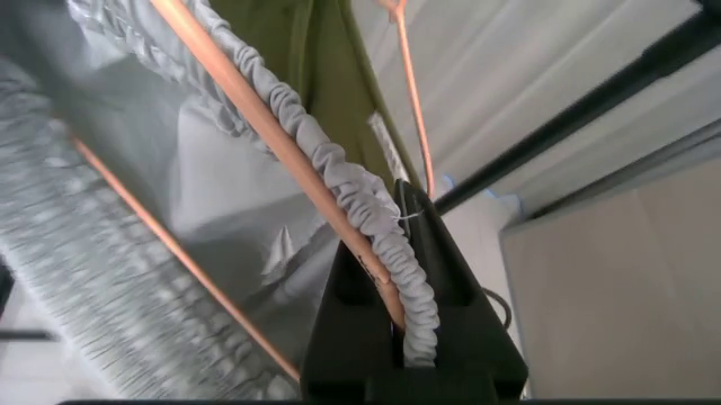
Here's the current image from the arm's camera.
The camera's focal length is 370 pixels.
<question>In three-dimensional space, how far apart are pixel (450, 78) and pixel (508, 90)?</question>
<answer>7 inches</answer>
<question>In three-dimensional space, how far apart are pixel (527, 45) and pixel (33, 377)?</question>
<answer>57 inches</answer>
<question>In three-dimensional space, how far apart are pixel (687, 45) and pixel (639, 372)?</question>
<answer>48 inches</answer>
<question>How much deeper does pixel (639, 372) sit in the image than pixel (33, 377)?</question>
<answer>8 inches</answer>
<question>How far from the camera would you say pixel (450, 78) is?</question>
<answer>42 inches</answer>
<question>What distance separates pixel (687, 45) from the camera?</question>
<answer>8 inches</answer>
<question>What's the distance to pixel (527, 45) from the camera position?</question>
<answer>37 inches</answer>
